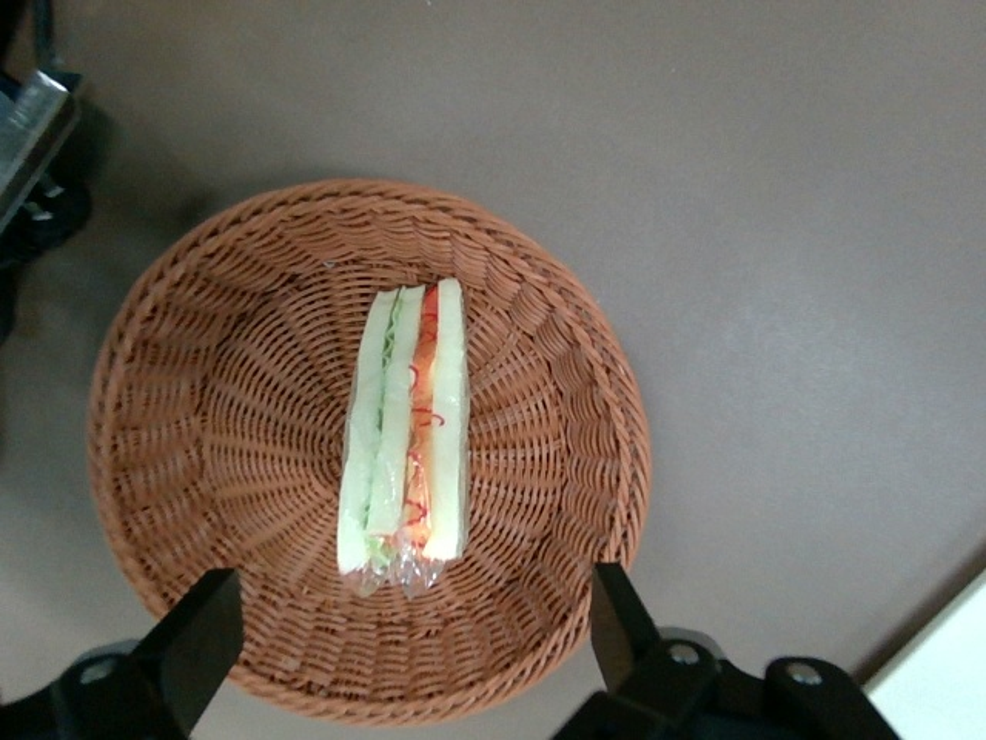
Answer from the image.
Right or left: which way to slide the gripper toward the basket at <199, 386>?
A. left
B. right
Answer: A.
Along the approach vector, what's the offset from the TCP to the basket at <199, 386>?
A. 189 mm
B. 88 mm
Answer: A.
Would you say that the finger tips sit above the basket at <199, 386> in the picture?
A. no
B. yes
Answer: A.
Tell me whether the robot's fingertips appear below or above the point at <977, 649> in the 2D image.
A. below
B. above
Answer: B.
